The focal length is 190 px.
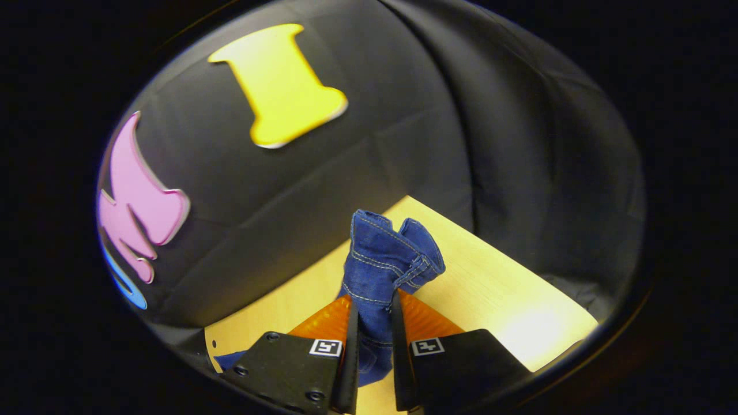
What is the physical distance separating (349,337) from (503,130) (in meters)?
0.544

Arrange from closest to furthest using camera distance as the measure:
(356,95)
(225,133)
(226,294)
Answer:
1. (225,133)
2. (356,95)
3. (226,294)

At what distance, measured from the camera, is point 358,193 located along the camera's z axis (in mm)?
358

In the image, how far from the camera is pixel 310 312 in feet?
1.114

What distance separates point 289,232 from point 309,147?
18.3cm

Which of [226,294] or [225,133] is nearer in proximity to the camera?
[225,133]

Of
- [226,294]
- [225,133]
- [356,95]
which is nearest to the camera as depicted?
[225,133]

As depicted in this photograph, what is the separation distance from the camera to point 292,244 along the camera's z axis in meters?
0.347

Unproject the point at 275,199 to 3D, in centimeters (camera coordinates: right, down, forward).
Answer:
(-15.5, -2.4, 27.5)

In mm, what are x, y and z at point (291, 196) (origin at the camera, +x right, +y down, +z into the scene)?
(-132, -30, 288)

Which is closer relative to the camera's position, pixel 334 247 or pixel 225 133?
pixel 225 133

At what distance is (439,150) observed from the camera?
15.82 inches

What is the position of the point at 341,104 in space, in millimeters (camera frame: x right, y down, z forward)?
(-46, -196, 245)

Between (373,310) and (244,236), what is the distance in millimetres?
290

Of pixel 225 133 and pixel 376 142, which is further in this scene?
pixel 376 142

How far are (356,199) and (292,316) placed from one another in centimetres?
34.9

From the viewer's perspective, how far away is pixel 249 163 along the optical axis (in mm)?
222

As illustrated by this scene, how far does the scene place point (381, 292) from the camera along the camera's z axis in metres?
0.107

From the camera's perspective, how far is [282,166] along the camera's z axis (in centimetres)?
25.4

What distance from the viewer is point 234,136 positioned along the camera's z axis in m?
0.190

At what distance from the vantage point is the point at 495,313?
19.0 centimetres

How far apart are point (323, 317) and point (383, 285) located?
0.044 metres

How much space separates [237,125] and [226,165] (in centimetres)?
6.9
